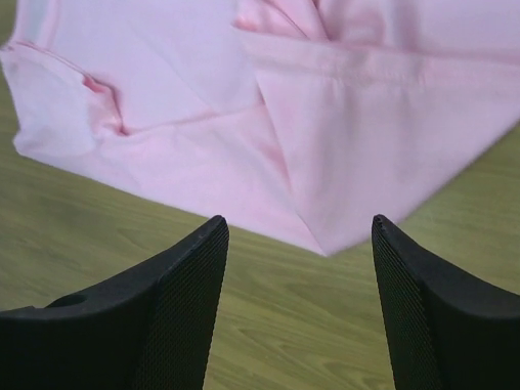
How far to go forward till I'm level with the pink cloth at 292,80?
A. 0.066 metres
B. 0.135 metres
B. 0.135 metres
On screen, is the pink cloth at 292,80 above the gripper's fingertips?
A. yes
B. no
A. yes
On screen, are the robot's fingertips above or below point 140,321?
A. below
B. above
B. above
